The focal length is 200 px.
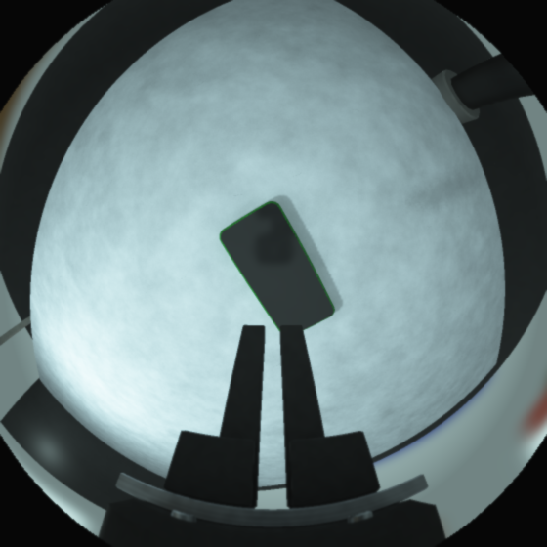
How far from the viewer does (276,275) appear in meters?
0.20

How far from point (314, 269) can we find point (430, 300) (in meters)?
0.19

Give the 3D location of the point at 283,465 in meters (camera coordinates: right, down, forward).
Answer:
(0.030, 0.566, 0.384)

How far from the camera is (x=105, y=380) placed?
284 millimetres

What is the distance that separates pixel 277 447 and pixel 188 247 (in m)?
0.47

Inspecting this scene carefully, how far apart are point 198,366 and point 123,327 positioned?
0.13 meters

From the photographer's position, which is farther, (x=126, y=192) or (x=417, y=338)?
(x=417, y=338)

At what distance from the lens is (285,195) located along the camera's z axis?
0.18 m

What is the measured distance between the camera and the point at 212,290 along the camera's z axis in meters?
0.21

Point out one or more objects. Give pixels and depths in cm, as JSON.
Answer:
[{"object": "phone", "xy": [276, 267], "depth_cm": 19.5}]

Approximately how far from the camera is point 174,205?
7.20 inches

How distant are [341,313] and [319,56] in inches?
12.52

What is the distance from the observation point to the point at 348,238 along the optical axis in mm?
193

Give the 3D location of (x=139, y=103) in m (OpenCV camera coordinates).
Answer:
(-0.169, -0.214, 0.138)

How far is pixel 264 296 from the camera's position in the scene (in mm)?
204

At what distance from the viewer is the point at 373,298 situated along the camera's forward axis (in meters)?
0.21

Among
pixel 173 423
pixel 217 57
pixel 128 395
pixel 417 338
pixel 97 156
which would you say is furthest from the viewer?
pixel 173 423
